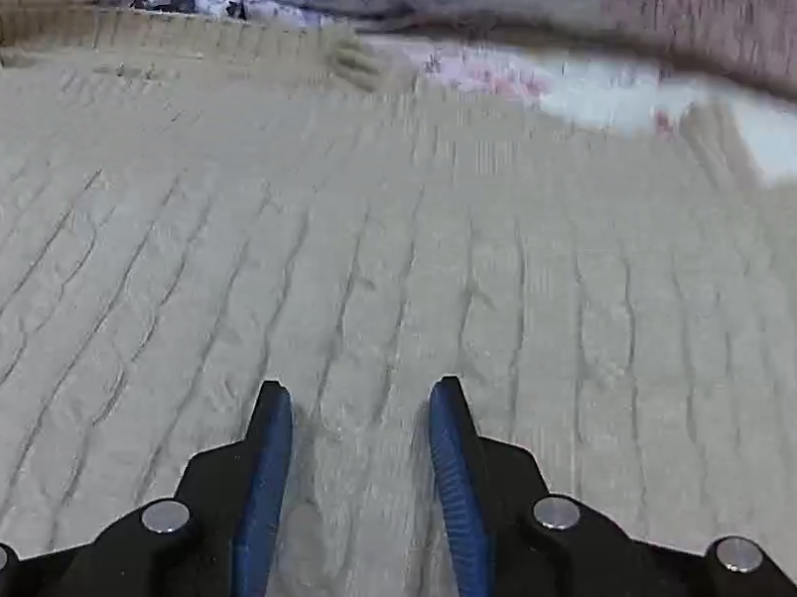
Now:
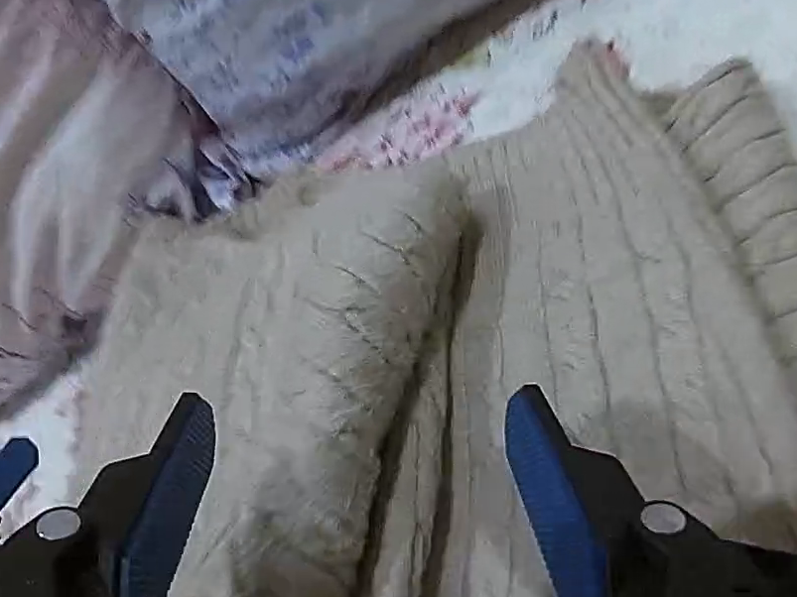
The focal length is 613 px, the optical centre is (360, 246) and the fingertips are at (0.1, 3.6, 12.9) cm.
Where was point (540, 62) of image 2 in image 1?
[615, 102]
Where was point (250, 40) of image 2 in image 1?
out of view
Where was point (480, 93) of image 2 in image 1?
[551, 88]
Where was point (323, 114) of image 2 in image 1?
[370, 5]
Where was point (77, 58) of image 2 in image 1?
out of view
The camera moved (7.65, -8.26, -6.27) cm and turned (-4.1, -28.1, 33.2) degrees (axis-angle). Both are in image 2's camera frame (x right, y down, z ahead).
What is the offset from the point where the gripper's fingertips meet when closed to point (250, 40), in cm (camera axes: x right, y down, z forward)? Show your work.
In image 1: out of view, so can't triangulate
Estimated depth ≈ 26.5 cm
Right of the camera ≈ -5.0 cm
Down from the camera ≈ -9.4 cm
Offset = (right, down, depth) - fingertips = (-5.0, -9.4, 26.5) - (0.1, 3.6, 12.9) = (-5.1, -13.0, 13.6) cm
Between the fingers? no
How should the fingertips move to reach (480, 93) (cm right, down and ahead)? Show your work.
In image 1: (551, 88)
Lens distortion: small
Without the rotation = (551, 88) rotated by (4.1, 28.1, -33.2) degrees = (774, -219)
Disparity in y = -219 - 93 = -312 px
Pixels from centre = -219 - 246 = -465 px
Depth = (focal length · move down - pixels from centre · move ahead) / disparity = (613 · (-8.26) - (-465) · (-6.27)) / (-312) = (-5063.38 - 2915.55) / (-312) = -7978.93 / (-312) = 25.6 cm
Right of the camera ≈ 5.2 cm
Down from the camera ≈ -6.6 cm
Offset = (right, down, depth) - fingertips = (5.2, -6.6, 25.6) - (0.1, 3.6, 12.9) = (5.1, -10.2, 12.7) cm
Between the fingers? no
